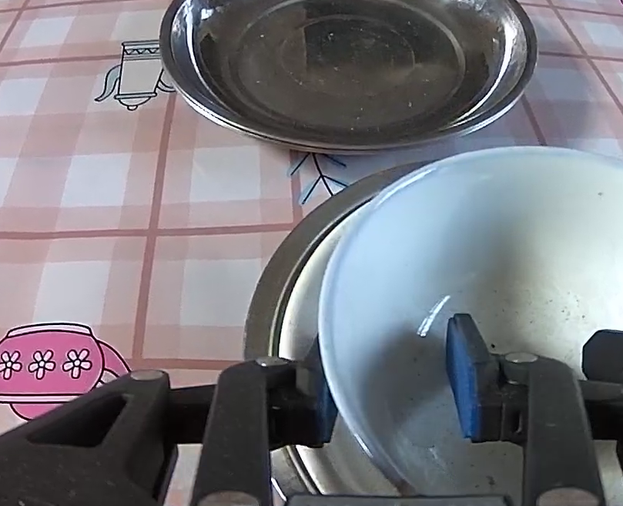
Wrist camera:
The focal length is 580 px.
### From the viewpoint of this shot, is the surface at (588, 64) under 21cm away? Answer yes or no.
no

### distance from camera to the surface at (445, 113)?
27.4cm

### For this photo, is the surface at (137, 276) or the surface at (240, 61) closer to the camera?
the surface at (137, 276)

